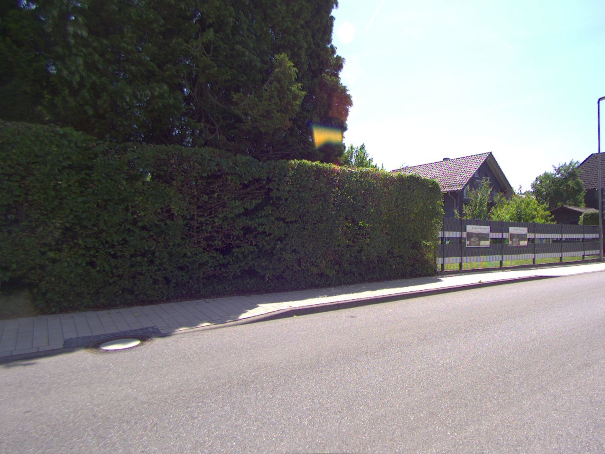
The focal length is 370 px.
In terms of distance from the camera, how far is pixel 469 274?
35.1 ft

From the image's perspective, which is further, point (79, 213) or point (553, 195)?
point (553, 195)

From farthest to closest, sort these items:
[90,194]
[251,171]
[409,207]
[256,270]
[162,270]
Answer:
[409,207] → [256,270] → [251,171] → [162,270] → [90,194]

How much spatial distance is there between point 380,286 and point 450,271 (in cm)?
384

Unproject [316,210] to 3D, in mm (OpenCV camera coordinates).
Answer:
(326, -362, 8517)

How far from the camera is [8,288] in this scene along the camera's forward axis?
20.0 ft

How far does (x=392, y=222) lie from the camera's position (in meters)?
9.91

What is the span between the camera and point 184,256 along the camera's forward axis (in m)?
7.21

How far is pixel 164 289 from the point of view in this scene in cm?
705

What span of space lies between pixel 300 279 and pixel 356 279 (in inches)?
68.7

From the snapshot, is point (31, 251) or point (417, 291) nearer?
point (31, 251)

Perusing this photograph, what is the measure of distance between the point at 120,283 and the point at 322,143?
234 inches

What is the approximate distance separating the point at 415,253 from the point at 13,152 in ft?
29.9

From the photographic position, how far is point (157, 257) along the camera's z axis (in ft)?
22.9

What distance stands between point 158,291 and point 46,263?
174cm

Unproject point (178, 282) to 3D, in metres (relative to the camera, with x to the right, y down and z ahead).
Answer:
(-2.35, 1.01, 7.26)

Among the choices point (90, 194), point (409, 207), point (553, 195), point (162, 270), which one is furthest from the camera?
point (553, 195)

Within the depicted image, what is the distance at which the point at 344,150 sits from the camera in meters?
12.3

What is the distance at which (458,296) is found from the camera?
26.3 feet

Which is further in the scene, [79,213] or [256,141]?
[256,141]

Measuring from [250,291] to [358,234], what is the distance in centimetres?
303

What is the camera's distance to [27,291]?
6.09 meters

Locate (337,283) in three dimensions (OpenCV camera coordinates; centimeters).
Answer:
(87, 131, 902)
